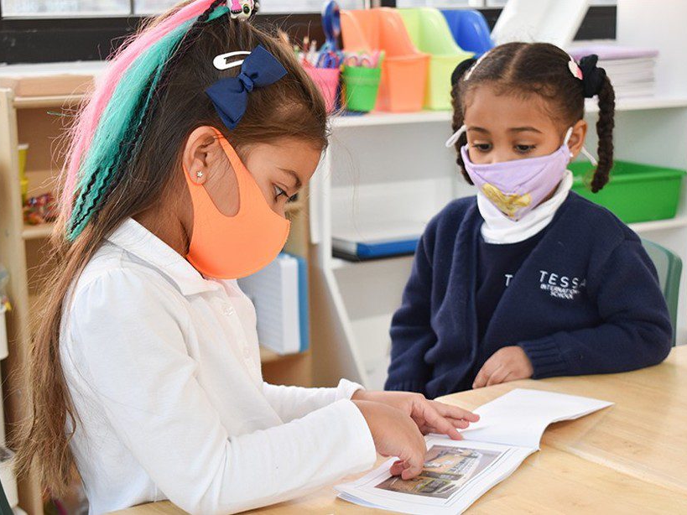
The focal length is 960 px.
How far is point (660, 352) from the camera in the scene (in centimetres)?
151

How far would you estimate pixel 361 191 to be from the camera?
2990 millimetres

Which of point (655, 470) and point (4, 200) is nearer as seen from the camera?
point (655, 470)

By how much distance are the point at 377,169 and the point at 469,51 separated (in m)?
0.46

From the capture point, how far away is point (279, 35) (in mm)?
1260

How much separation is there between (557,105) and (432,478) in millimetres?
825

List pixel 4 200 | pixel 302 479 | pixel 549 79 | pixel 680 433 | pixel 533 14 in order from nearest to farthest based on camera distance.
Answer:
pixel 302 479
pixel 680 433
pixel 549 79
pixel 4 200
pixel 533 14

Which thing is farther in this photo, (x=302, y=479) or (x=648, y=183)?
(x=648, y=183)

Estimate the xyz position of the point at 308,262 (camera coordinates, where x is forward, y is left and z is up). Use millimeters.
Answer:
(2643, 97, -15)

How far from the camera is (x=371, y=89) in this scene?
8.38 feet

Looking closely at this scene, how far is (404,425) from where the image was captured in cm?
108

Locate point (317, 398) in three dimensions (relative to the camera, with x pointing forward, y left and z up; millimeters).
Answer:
(1283, 35, -190)

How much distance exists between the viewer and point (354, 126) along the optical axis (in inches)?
105

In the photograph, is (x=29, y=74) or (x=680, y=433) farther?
(x=29, y=74)

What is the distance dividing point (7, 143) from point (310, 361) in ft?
3.26

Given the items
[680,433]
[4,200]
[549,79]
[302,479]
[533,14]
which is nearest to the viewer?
[302,479]

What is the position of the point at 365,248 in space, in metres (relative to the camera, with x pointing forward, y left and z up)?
(2.59, -0.06, 0.02)

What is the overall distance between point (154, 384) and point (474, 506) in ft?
1.18

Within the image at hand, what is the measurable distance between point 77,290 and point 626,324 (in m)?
0.89

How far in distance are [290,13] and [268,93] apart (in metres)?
1.94

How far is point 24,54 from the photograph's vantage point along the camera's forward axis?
101 inches

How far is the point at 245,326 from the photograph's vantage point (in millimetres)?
1250

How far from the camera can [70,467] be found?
109cm
